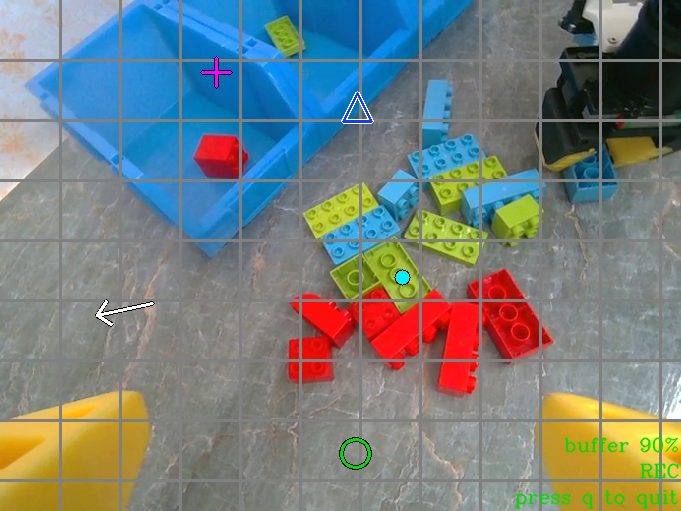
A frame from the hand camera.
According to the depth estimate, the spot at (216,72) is 422 mm from the camera.
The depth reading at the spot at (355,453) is 305 mm.
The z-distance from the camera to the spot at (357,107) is 416 mm.
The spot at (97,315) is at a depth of 401 mm.
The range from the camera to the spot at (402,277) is 348 mm.
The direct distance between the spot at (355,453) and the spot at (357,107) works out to 314 mm.
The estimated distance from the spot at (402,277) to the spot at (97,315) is 293 mm.
